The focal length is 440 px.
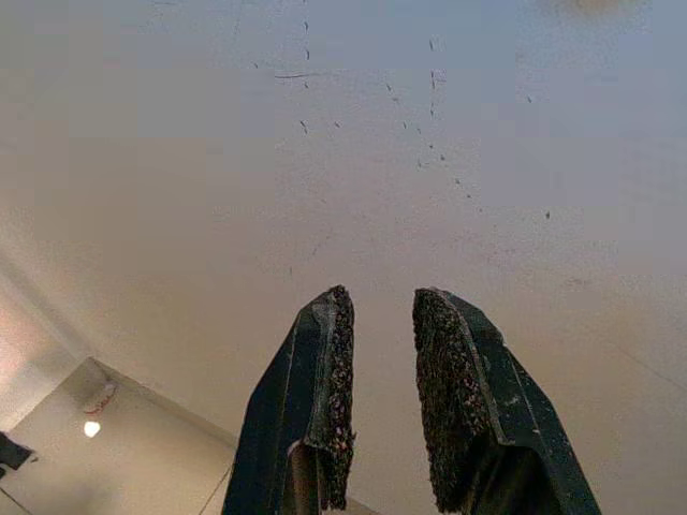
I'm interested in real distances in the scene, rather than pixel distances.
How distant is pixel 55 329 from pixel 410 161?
0.91 m

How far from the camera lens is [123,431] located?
0.89 meters

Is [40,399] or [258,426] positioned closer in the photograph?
[258,426]

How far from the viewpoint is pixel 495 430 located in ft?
0.22

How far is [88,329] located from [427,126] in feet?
2.50

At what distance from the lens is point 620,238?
0.520 feet

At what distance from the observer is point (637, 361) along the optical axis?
19.4 cm

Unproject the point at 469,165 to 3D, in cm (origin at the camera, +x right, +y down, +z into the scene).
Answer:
(5.0, -3.6, 17.0)

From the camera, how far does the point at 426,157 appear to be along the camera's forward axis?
0.584 ft

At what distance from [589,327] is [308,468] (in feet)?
0.56

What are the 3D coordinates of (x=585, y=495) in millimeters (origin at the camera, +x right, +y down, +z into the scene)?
(34, 33, 62)

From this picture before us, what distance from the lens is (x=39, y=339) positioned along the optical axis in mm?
831

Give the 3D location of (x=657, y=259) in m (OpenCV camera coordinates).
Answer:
(0.114, 0.001, 0.157)

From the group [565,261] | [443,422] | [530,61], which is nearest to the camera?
[443,422]

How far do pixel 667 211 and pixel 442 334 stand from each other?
10.7 centimetres

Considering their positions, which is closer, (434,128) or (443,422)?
(443,422)

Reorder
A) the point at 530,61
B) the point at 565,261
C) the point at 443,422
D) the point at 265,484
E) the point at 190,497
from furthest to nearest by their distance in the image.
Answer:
the point at 190,497
the point at 565,261
the point at 530,61
the point at 443,422
the point at 265,484

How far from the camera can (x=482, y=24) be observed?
135 millimetres

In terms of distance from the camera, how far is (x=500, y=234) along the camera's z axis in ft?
0.61

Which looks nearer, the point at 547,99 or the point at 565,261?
the point at 547,99

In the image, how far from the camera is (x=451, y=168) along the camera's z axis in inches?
6.91

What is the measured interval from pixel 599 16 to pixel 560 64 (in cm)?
1.5
